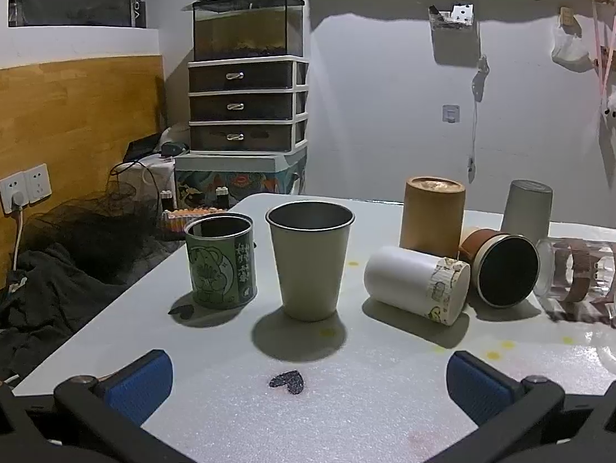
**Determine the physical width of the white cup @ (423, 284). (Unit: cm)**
5.6 cm.

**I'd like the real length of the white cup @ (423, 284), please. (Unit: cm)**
10.2 cm.

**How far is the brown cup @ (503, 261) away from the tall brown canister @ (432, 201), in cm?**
10.0 cm.

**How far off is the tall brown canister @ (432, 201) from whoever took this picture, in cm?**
40.8 cm.

